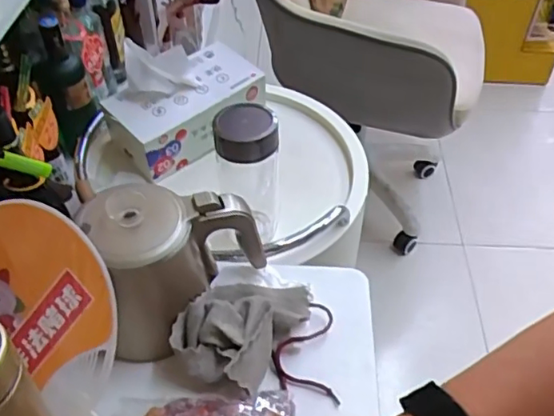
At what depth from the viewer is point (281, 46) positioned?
1190 mm

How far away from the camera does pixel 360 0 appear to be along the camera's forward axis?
1.47 meters

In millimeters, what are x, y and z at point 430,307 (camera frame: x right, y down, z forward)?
(386, 250, 1468)

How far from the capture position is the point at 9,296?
0.52m

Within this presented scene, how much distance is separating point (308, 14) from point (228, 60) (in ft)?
0.86

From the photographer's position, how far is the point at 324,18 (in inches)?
43.03

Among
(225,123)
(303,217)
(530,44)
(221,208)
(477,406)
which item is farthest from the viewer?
(530,44)

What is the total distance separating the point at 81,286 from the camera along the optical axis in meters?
0.52

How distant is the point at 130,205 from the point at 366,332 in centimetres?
28.6

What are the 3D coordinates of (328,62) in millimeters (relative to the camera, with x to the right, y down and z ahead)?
(100, -283, 1137)

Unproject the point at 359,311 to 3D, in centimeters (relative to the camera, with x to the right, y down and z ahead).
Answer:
(9.1, 11.5, 64.7)

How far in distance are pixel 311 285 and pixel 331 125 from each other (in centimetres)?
37.7

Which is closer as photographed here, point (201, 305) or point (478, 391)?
point (478, 391)

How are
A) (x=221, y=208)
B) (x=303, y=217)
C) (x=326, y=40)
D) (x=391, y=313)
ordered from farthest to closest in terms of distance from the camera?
1. (x=391, y=313)
2. (x=326, y=40)
3. (x=303, y=217)
4. (x=221, y=208)

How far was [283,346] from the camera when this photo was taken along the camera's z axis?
603mm

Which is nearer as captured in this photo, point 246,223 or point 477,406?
point 477,406

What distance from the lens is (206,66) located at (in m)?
0.91

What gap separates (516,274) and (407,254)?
27.8 cm

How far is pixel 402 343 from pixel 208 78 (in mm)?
840

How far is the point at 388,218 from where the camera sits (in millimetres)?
1496

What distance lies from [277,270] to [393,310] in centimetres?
85.0

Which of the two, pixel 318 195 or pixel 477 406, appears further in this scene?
pixel 318 195

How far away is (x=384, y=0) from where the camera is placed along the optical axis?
144.2 cm
